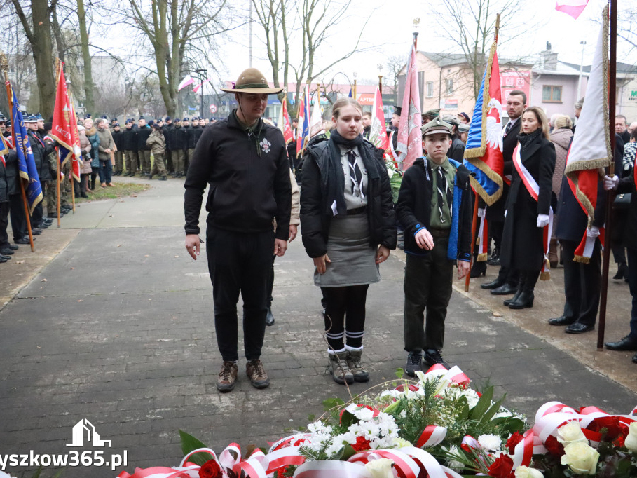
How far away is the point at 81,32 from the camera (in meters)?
24.3

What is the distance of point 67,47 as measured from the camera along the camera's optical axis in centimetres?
2260

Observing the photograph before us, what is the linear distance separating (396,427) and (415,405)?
0.60ft

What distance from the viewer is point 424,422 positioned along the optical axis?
2047 millimetres

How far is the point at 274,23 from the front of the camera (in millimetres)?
31637

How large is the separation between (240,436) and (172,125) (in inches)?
839

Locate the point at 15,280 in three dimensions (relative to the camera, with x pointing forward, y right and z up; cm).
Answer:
(785, -385, -52)

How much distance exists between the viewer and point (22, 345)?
17.6 ft

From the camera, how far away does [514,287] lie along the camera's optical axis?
289 inches

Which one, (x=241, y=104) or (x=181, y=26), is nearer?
(x=241, y=104)

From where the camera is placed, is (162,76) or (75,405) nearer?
(75,405)

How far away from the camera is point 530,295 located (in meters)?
6.73

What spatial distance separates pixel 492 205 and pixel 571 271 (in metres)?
1.84

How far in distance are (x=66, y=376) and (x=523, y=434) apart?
144 inches

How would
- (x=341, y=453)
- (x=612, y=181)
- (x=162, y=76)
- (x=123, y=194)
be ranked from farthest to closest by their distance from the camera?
(x=162, y=76), (x=123, y=194), (x=612, y=181), (x=341, y=453)

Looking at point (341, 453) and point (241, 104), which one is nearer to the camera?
point (341, 453)

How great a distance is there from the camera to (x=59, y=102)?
1170cm

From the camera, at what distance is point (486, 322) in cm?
615

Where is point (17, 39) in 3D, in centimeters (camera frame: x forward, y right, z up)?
(2672, -1301, 861)

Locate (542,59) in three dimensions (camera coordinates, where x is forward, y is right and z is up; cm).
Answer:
(5592, 2067, 1650)

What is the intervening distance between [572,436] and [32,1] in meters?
18.0

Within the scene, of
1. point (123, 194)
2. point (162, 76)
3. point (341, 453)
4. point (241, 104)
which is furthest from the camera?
point (162, 76)

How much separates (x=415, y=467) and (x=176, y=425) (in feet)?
8.03
